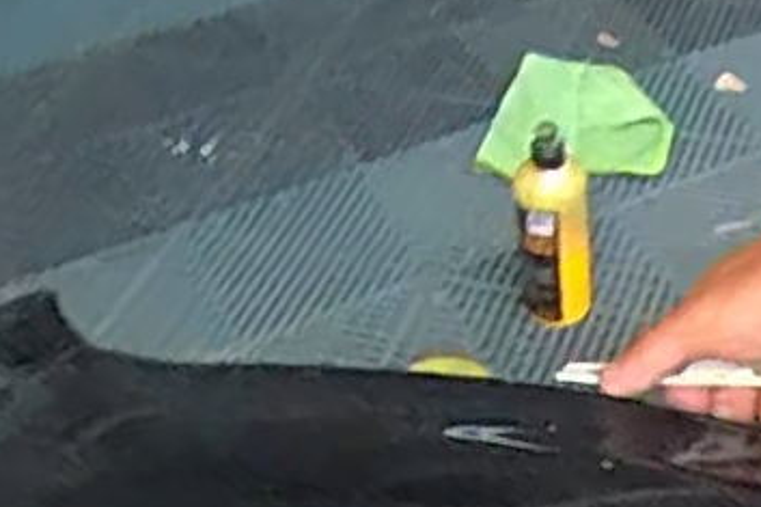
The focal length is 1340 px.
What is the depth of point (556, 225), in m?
1.164
